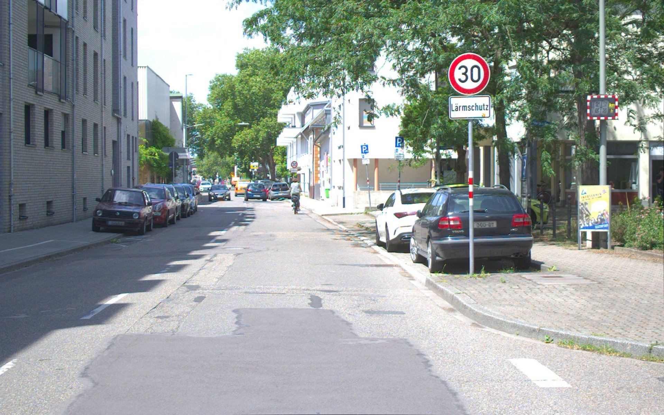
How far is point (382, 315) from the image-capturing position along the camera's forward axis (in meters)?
13.8

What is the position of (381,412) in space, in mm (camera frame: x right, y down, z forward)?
(352, 1398, 7974)

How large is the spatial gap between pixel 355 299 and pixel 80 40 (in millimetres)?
28436

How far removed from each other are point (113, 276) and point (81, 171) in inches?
902

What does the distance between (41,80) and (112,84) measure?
13545mm

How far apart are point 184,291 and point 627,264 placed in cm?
760

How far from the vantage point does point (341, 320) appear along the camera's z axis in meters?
13.0

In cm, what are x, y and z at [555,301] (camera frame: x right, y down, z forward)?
(275, 118, 1439)

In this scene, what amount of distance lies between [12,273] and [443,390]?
1437cm

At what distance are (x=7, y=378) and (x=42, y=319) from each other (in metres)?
4.22

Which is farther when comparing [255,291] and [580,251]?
[580,251]

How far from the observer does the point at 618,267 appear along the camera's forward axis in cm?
1886

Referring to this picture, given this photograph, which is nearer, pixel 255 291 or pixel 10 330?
pixel 10 330

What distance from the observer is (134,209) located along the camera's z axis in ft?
120

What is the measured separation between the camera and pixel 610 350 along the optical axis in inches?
422

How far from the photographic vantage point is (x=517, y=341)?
1178cm

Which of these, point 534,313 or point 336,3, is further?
point 336,3

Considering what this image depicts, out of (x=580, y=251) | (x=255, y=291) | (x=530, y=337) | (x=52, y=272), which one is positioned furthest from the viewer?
(x=580, y=251)

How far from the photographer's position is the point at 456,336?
39.3 ft

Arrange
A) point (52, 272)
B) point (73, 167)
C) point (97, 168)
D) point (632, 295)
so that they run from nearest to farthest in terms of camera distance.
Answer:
1. point (632, 295)
2. point (52, 272)
3. point (73, 167)
4. point (97, 168)

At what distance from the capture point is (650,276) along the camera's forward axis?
17.3 meters

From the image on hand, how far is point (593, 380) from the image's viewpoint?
9326mm

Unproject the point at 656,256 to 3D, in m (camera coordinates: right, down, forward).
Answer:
(5.79, 0.93, 21.00)
